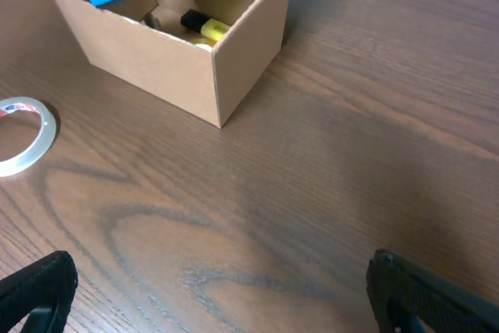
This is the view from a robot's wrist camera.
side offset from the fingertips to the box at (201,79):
Left: 1.6 centimetres.
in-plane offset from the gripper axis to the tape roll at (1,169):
Left: 22.0 centimetres, down: 5.7 centimetres.
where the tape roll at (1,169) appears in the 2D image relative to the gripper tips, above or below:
Above.
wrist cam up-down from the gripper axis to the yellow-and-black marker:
Up: 7.9 centimetres.
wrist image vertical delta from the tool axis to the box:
Up: 3.1 centimetres.
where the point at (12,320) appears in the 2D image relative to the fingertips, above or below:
Below.
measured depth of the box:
25.7 centimetres.
